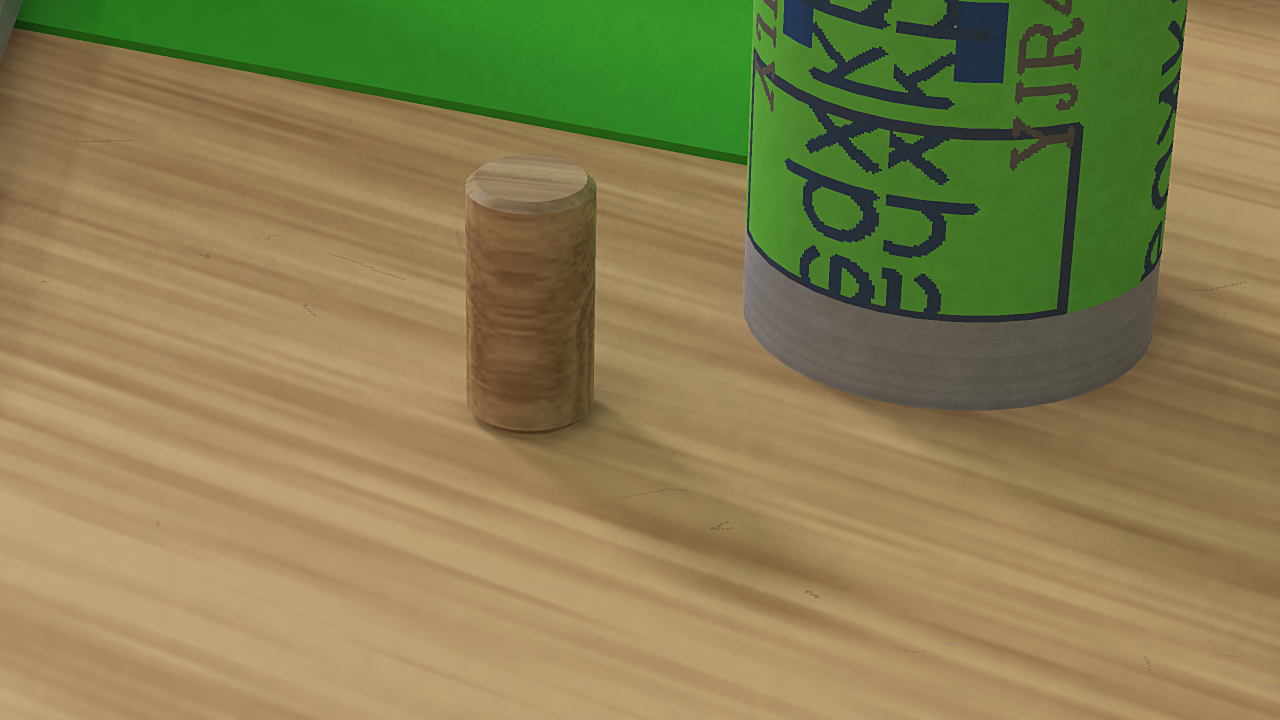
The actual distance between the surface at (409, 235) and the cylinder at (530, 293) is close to 7.6 cm.
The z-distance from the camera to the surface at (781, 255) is 50.2 cm.
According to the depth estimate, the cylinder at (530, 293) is 47.6 cm from the camera.
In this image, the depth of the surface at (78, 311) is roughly 52.1 cm.
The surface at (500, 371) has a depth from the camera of 48.3 cm.
